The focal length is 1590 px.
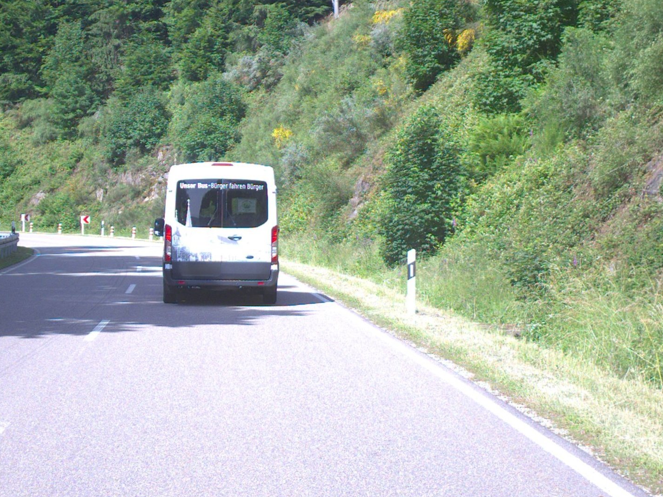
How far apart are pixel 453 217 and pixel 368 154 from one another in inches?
1037

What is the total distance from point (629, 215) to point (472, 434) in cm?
1762

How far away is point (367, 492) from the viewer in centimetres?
898

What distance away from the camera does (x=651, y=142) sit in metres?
29.2

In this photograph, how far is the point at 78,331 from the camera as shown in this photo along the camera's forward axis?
21092mm

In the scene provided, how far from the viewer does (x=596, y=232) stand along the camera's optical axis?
28961 millimetres

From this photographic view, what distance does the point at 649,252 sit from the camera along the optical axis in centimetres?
2446

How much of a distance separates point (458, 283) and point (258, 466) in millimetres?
22337

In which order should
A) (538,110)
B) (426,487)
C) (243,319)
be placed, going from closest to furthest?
(426,487)
(243,319)
(538,110)

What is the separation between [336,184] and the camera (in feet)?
203

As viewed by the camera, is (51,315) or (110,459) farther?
(51,315)

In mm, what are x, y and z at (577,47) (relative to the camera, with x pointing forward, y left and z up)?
(40027, -6146, 4989)

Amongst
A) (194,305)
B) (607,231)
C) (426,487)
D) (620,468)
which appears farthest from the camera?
(607,231)

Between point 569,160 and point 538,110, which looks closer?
point 569,160

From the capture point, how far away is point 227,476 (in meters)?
9.53

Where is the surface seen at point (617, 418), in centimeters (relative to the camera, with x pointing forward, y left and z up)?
(1190, -212, -126)

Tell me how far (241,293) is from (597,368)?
37.7 ft

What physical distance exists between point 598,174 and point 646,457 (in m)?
21.3

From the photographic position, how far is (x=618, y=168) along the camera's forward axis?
1127 inches

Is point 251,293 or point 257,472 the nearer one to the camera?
point 257,472

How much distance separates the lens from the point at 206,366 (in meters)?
16.4

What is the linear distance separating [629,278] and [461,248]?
1466 centimetres

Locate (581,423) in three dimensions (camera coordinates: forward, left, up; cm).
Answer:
(1202, -187, -131)
